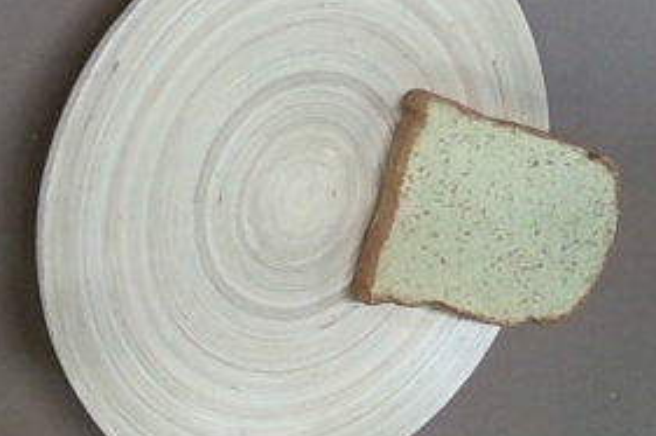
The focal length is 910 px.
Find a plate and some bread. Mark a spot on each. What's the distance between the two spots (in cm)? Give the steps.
Plate: pixel (220, 145), depth ≈ 42.3 cm
Bread: pixel (496, 220), depth ≈ 48.8 cm
Gap in the image plane ≈ 15.4 cm
Depth gap = 48.8 − 42.3 = 6.5 cm
Distance = √(gap in the image plane² + depth gap²) = √(15.4² + 6.5²) = 16.7 cm
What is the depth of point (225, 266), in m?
0.44
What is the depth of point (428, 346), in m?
0.51
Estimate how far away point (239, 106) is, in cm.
42.3
